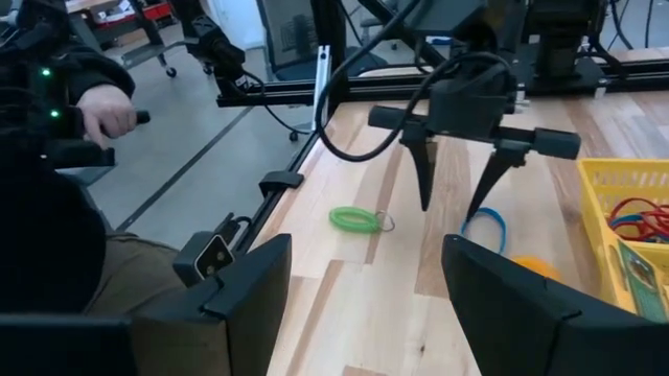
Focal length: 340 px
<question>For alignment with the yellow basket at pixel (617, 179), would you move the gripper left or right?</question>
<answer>right</answer>
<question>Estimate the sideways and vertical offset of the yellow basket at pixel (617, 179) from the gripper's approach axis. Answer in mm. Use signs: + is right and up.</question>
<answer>(252, -46)</answer>
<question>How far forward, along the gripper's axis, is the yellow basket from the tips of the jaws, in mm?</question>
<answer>202</answer>
